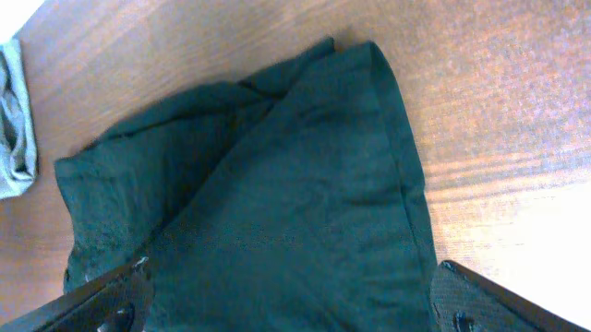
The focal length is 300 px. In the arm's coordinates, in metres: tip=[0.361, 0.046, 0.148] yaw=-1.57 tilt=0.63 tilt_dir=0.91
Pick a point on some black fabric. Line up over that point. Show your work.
Black fabric: pixel (253, 183)
Going straight down, the gripper lands at: (393, 200)
Gap right in the picture ≈ -0.127 m
Gap up in the picture ≈ 0.005 m
Picture right, in the arm's axes = (cos(yaw), sin(yaw)) = (cos(-1.57), sin(-1.57)) = (0.001, -1.000)
Picture up, in the arm's axes = (-sin(yaw), cos(yaw)) = (1.000, 0.001)
Move = gap right * picture right + gap up * picture up = -0.127 * (0.001, -1.000) + 0.005 * (1.000, 0.001) = (0.005, 0.127) m
New position = tip + move = (0.361, 0.046) + (0.005, 0.127) = (0.366, 0.173) m
Length of the move = sqrt(0.005^2 + 0.127^2) = 0.127 m
Lined up already (within 0.02 m)? 0.127 >= 0.02, so no
